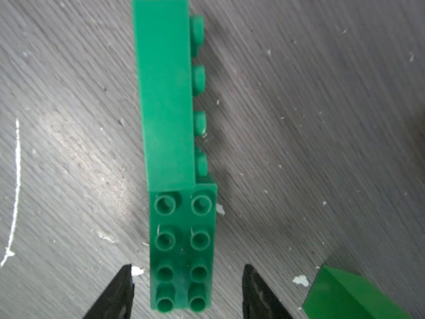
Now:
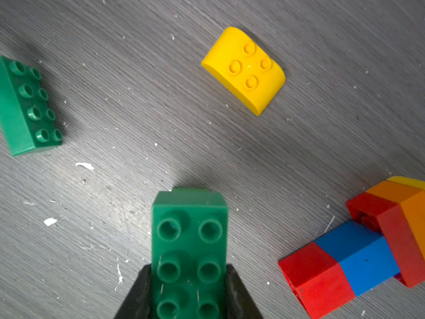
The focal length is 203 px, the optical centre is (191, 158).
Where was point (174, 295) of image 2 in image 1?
moved
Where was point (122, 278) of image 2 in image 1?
out of view
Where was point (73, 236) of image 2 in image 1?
hidden
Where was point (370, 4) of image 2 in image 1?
out of view
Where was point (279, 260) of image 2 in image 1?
out of view
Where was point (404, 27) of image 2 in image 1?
out of view
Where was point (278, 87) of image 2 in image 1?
out of view
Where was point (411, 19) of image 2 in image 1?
out of view
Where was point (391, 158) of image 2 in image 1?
out of view
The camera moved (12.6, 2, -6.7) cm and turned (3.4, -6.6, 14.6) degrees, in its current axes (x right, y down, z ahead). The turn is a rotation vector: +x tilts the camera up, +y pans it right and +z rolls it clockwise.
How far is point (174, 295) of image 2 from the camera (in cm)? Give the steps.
In image 1: it moved, so can't triangulate
Estimated depth ≈ 7.7 cm
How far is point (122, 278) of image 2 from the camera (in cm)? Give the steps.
In image 1: out of view, so can't triangulate
Estimated depth ≈ 19.0 cm
